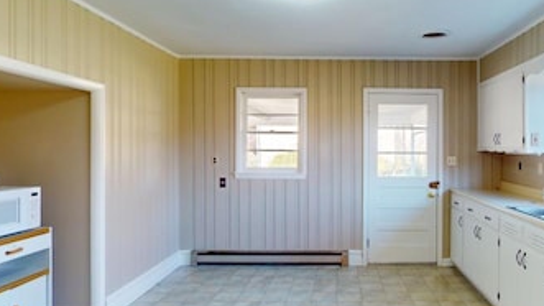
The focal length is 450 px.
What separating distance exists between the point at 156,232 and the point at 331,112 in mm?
2293

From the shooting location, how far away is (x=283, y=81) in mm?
5279

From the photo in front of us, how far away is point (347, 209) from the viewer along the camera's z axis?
5.19 meters

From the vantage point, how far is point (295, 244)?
5.27m

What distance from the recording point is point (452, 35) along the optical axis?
157 inches

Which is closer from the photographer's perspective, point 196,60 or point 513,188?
point 513,188

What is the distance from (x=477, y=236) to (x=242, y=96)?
3044 millimetres

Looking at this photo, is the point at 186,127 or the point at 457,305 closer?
the point at 457,305

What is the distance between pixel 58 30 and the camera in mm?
3363

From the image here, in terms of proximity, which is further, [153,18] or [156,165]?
[156,165]

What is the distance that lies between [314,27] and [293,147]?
1732mm

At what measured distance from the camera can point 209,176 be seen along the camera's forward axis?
5.47 meters

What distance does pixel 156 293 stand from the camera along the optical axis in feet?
14.8

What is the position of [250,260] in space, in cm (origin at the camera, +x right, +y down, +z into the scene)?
(-21, 125, 531)

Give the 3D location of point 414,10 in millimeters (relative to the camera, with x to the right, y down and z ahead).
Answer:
(1124, -1112, 3332)

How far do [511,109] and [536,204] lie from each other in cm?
92

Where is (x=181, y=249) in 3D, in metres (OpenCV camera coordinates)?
(-1.00, 1.12, 5.47)

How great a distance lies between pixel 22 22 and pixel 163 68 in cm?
208

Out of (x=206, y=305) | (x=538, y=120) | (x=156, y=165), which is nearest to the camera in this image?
(x=538, y=120)

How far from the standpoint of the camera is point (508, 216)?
125 inches

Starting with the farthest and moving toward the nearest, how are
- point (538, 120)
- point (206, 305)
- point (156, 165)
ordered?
point (156, 165)
point (206, 305)
point (538, 120)

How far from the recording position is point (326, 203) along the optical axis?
5.22 meters

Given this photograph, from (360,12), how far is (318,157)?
212cm
